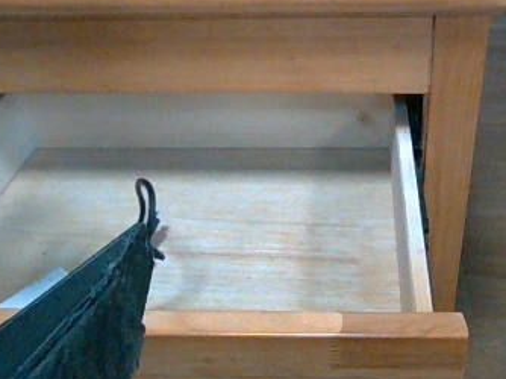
> How far to the left or right of where the gripper is pointing is the drawer seen at (234, 325)? Use a full sentence.
With respect to the gripper tips, the lateral displacement of the drawer seen at (234, 325) is 5.4 centimeters to the left.
> How far above or below the gripper's pointing line is the drawer seen at (234, 325) in the wrist camera image? Use a full sentence.
Seen from the wrist camera, the drawer seen at (234, 325) sits off the gripper axis vertically, at 14.3 centimeters down.
